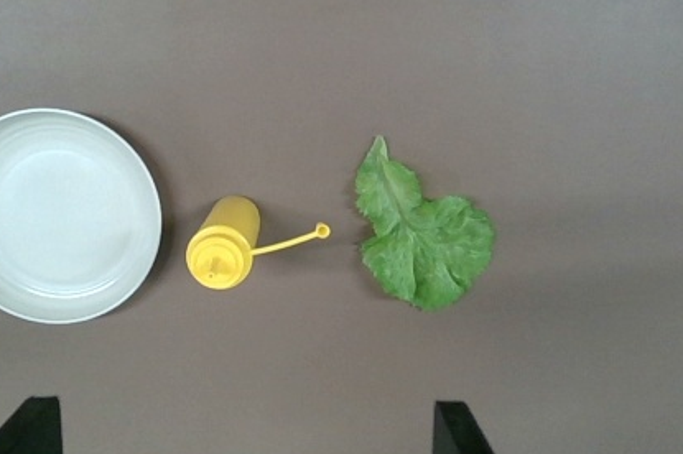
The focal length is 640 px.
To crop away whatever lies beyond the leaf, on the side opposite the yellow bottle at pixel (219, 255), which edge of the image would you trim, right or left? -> right
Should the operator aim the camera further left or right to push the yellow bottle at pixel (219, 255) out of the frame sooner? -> right
